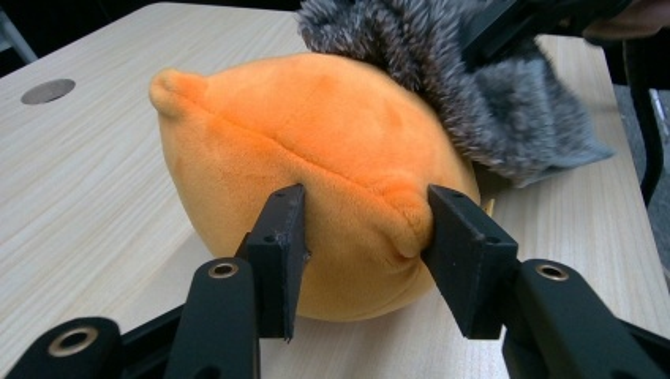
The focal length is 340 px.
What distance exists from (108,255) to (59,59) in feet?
1.104

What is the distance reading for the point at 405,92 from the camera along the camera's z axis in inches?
5.15

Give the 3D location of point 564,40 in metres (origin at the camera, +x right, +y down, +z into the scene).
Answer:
(0.238, -0.155, 0.353)

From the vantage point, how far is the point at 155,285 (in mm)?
190

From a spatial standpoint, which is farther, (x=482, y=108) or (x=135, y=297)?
(x=135, y=297)

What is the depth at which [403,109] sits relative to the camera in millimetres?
114

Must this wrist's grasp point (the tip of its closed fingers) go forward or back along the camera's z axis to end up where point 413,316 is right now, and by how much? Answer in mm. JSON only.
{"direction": "forward", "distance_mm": 55}

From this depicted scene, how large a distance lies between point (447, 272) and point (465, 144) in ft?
0.202

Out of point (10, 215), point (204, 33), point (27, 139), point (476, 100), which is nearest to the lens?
point (476, 100)

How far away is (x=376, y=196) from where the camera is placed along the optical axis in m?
0.089

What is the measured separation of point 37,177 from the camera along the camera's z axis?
0.259 meters

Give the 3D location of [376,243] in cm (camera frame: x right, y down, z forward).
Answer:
(1.1, 1.4, 9.1)

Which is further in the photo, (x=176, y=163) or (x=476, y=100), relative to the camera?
(x=476, y=100)

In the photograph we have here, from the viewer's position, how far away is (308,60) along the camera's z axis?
0.105 m

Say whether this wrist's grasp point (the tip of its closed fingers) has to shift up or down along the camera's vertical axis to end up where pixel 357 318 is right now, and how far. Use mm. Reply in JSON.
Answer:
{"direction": "down", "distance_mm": 37}

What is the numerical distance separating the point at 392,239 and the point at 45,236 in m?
0.240

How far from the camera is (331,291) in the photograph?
0.333ft

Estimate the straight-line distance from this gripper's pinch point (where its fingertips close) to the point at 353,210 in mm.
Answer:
24

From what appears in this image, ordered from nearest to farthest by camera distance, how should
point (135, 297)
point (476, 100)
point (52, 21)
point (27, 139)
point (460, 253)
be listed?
point (460, 253) < point (476, 100) < point (135, 297) < point (27, 139) < point (52, 21)

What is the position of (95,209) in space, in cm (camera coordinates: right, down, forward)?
(-16.3, 1.3, 23.2)

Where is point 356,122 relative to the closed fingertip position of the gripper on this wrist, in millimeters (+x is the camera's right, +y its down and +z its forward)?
(-3, -30, 0)

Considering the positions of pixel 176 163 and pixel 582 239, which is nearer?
pixel 176 163

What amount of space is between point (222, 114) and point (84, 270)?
16.9cm

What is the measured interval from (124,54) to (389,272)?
0.441 meters

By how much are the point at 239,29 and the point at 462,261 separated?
437 mm

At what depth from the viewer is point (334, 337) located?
164mm

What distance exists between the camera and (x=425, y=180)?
0.322ft
